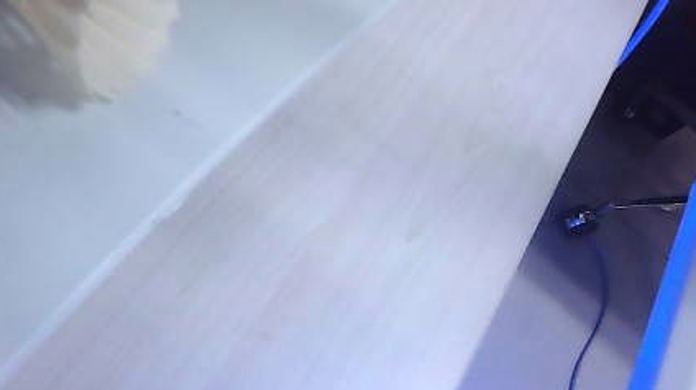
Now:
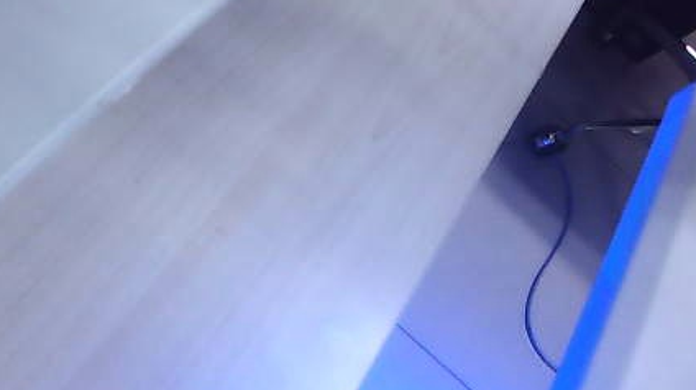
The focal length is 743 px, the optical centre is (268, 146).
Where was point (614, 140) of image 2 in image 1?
[645, 217]
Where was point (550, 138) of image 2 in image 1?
[581, 218]
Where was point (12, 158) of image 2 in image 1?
[79, 276]
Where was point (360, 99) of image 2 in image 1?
[392, 200]
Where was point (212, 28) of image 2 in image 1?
[251, 140]
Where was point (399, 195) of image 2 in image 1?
[435, 293]
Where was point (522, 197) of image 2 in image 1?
[557, 278]
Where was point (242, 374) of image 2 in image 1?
out of view
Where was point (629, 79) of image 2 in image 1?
[655, 155]
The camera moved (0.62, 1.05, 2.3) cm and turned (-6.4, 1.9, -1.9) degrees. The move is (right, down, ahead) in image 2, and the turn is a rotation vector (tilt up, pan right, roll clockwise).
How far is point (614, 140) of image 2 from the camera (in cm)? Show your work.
In image 1: (645, 217)
Lens distortion: small
Corrected for the turn = (645, 217) rotated by (6.4, -1.9, 1.9) degrees = (612, 145)
Parallax in y = 145 − 140 = 5 px, too small to triangulate
Estimated depth ≈ 149.5 cm
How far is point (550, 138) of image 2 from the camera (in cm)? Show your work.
In image 1: (581, 218)
Lens distortion: small
Corrected for the turn = (581, 218) rotated by (6.4, -1.9, 1.9) degrees = (550, 144)
Parallax in y = 144 − 138 = 6 px, too small to triangulate
Estimated depth ≈ 135.7 cm
